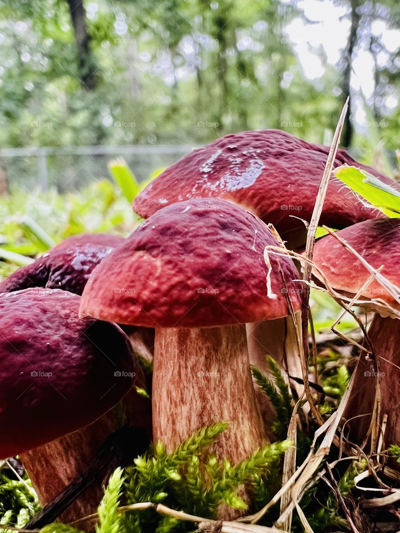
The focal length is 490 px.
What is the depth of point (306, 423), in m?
0.168
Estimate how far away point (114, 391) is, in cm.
13.8
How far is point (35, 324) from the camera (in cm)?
13.5
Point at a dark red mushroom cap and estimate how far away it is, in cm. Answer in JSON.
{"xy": [261, 180], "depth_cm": 15.7}
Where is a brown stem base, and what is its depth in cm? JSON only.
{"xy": [207, 392], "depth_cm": 14.4}
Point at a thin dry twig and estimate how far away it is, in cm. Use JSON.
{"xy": [308, 256], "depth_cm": 13.5}
